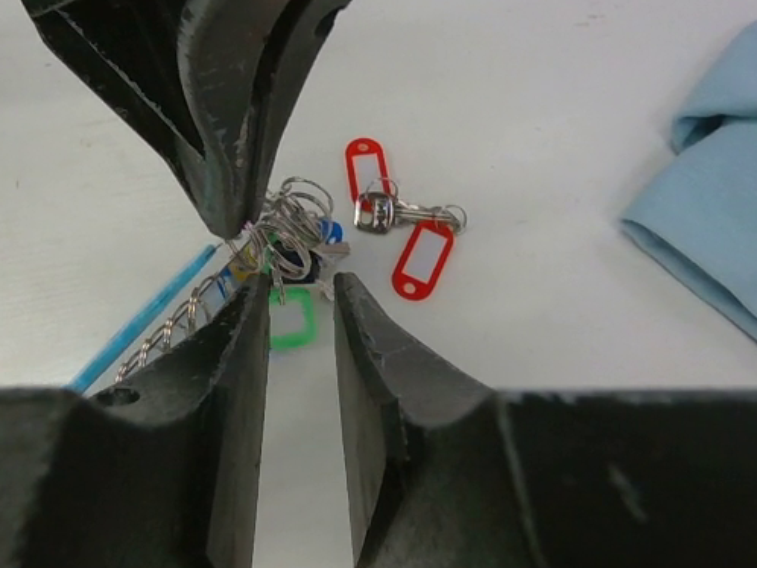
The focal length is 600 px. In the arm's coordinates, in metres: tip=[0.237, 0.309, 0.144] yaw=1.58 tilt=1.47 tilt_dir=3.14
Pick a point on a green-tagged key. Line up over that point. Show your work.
Green-tagged key: pixel (291, 324)
Going straight down, the gripper lands at: (302, 283)
Offset right in the image ~ 0.001 m
Offset up in the image ~ 0.046 m, ignoring height (the point only appears below the landing spot because of the viewpoint)
Image right, in the arm's axes = (cos(yaw), sin(yaw)) = (cos(1.58), sin(1.58)) = (-0.009, 1.000)
Image up, in the arm's axes = (-sin(yaw), cos(yaw)) = (-1.000, -0.009)
Move = offset right * image right + offset up * image up = 0.001 * (-0.009, 1.000) + 0.046 * (-1.000, -0.009) = (-0.046, 0.001) m
Goal = tip + move = (0.237, 0.309) + (-0.046, 0.001) = (0.191, 0.310) m
Length of the move = sqrt((-0.046)**2 + 0.001**2) = 0.046 m
Lined up before the move (within 0.02 m)? 0.046 >= 0.02, so no
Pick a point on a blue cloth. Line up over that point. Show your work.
Blue cloth: pixel (737, 199)
Going straight down, the gripper lands at: (302, 283)
Offset right in the image ~ 0.226 m
Offset up in the image ~ 0.101 m
Image right, in the arm's axes = (cos(yaw), sin(yaw)) = (cos(1.58), sin(1.58)) = (-0.009, 1.000)
Image up, in the arm's axes = (-sin(yaw), cos(yaw)) = (-1.000, -0.009)
Move = offset right * image right + offset up * image up = 0.226 * (-0.009, 1.000) + 0.101 * (-1.000, -0.009) = (-0.103, 0.225) m
Goal = tip + move = (0.237, 0.309) + (-0.103, 0.225) = (0.134, 0.534) m
Length of the move = sqrt((-0.103)**2 + 0.225**2) = 0.247 m
Lined up before the move (within 0.02 m)? 0.247 >= 0.02, so no
